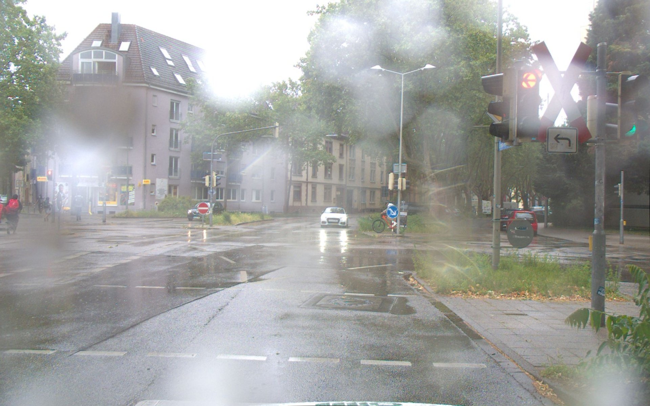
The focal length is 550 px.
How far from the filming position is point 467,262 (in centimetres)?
1095

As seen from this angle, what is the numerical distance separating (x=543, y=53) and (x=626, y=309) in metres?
3.93

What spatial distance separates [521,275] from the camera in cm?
1028

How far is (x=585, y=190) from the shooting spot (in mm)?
40397

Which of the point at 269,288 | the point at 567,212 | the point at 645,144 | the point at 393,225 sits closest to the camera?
the point at 645,144

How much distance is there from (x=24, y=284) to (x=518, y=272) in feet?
29.8

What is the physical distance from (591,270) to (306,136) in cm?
5419

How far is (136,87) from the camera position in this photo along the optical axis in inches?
2075

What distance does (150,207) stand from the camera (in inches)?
2106

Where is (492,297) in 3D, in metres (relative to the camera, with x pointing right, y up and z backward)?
(2.66, -1.53, -8.93)

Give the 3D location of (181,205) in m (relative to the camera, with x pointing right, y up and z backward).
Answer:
(-13.23, -0.47, -48.56)

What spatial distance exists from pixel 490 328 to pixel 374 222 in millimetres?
25555

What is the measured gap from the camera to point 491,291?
9206mm

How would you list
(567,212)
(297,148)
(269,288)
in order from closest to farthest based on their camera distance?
(269,288) < (567,212) < (297,148)

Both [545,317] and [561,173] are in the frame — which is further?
[561,173]

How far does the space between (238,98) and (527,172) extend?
50740 millimetres

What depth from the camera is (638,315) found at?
7.72 metres

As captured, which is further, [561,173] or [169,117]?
[169,117]

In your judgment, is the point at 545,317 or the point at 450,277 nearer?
the point at 545,317

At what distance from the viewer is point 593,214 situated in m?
42.9

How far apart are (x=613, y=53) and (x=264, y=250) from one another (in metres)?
10.9

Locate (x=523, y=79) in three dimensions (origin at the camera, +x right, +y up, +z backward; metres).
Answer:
(2.47, 1.47, -7.00)

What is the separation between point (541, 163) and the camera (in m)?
7.12
